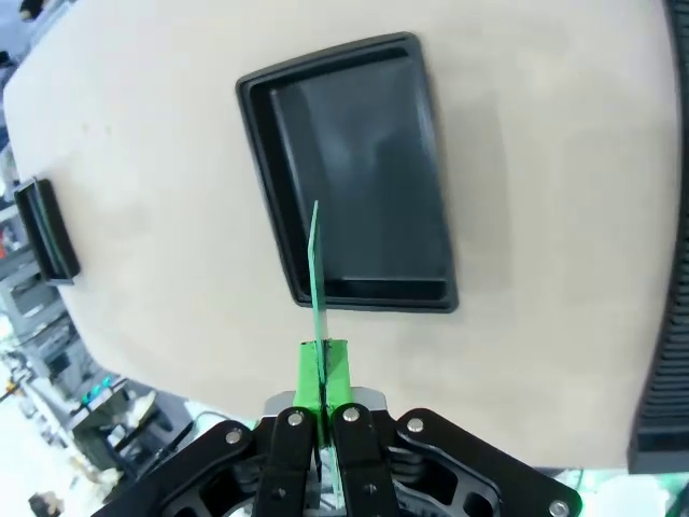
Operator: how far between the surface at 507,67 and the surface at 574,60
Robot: roughly 4.5 centimeters
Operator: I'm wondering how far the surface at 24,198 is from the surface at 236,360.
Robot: roughly 49.4 centimeters
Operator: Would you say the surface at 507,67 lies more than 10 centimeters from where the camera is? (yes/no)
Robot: yes
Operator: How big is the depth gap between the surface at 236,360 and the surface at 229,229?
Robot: roughly 8.9 centimeters
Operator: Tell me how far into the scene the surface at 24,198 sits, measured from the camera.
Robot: roughly 50.9 centimeters
